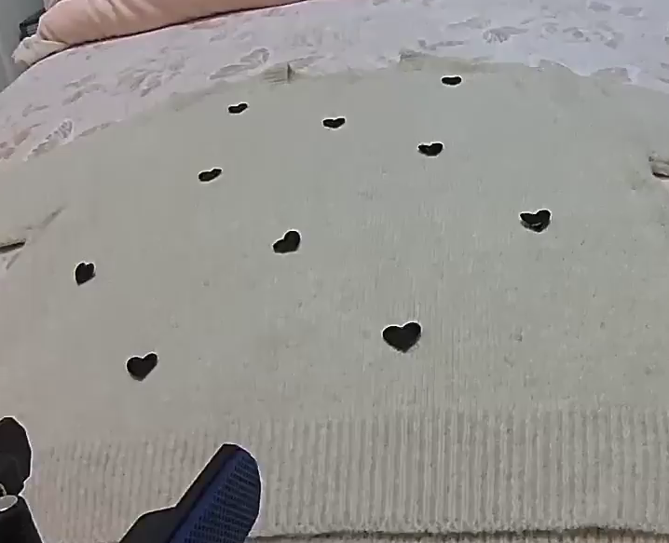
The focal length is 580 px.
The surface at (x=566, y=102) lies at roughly 50.2 centimetres from the camera.
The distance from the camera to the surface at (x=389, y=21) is 80.1 centimetres.
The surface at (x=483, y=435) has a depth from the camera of 24.9 centimetres.
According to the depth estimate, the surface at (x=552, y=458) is 23.3 centimetres from the camera.
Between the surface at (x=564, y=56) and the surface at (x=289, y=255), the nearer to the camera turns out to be the surface at (x=289, y=255).
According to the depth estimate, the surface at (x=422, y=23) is 77.3 centimetres from the camera.
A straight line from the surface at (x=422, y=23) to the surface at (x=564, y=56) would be 23.1 centimetres long.
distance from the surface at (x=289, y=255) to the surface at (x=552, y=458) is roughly 21.4 centimetres
